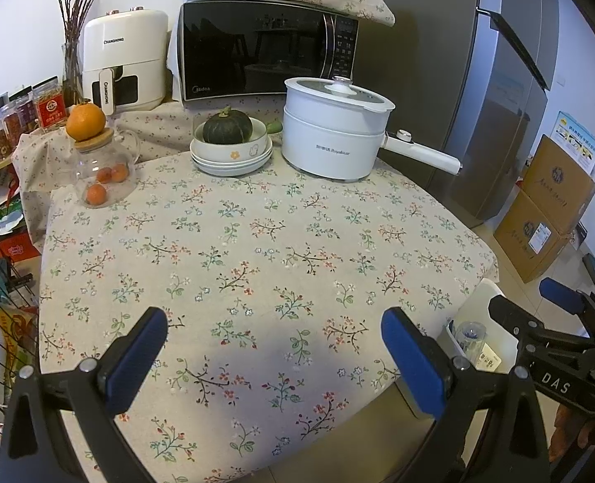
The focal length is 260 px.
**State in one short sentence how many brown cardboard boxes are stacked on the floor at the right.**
There are two brown cardboard boxes stacked there.

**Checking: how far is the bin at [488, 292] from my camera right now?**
The depth is 446 mm.

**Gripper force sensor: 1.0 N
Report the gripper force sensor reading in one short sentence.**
The gripper force sensor reads 1.0 N.

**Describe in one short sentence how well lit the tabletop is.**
The tabletop is brightly lit and easy to see.

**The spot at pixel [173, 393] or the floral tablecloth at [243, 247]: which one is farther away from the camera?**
The floral tablecloth at [243, 247] lies farther out.

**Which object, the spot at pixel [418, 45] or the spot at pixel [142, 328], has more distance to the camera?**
That's the spot at pixel [418, 45].

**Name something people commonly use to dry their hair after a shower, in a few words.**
A towel or hair dryer

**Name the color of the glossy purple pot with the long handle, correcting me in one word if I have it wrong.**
White

